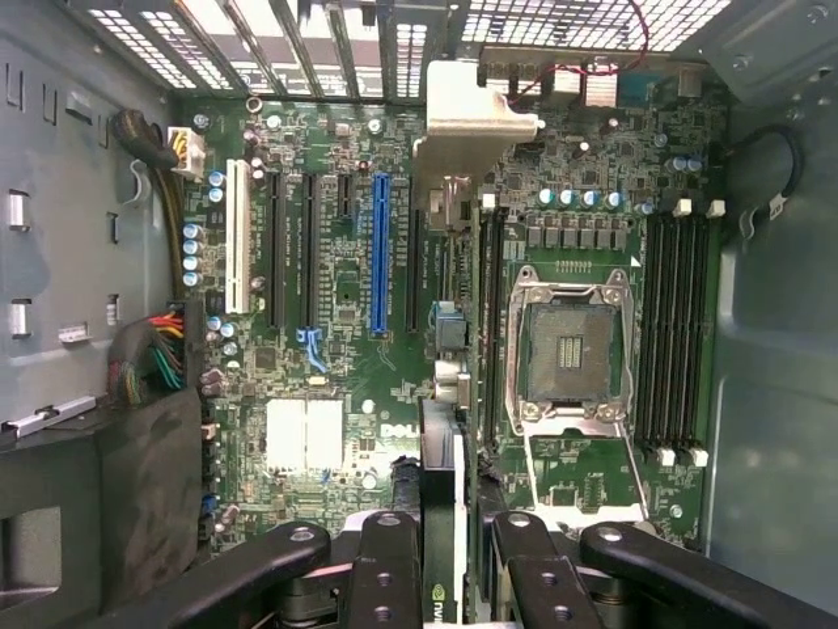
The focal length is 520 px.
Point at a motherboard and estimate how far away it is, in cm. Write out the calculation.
Pixel: (327, 282)
Endpoints: (210, 317), (714, 310)
Size in the image = √((714 - 210)² + (317 - 310)²) = 504 px
True size ≈ 30.3 cm
Distance = focal length × true size / size in the image = 520 × 30.3 / 504 = 31.3 cm
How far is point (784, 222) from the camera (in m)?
0.26
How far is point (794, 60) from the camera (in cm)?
22.1
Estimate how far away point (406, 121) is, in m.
0.30
